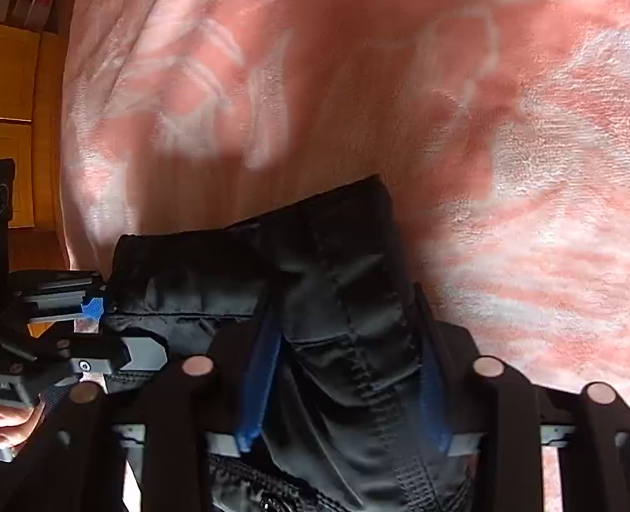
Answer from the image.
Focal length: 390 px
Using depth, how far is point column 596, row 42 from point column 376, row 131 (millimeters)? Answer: About 83 millimeters, straight-line.
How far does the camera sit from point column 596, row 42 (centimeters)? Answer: Roughly 8.3 centimeters.
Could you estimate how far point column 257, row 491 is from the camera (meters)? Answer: 0.135 meters or so.
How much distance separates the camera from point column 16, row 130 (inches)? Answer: Approximately 37.5 inches.
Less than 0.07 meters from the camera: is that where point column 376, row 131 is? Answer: Nope
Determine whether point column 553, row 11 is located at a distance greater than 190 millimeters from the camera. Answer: Nope
